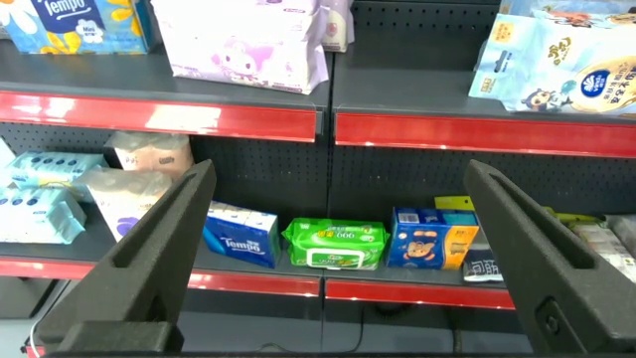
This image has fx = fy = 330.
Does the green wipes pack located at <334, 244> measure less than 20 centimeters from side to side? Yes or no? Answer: Yes
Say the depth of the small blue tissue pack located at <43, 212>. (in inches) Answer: Maybe 25.6 inches.
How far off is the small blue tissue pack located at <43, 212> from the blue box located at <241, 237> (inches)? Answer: It's about 16.1 inches.
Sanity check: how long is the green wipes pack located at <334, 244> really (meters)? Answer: around 0.181 meters
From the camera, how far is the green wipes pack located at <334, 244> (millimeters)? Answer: The depth is 624 millimeters.
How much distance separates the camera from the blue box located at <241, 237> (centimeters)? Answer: I'd estimate 60.8 centimeters.
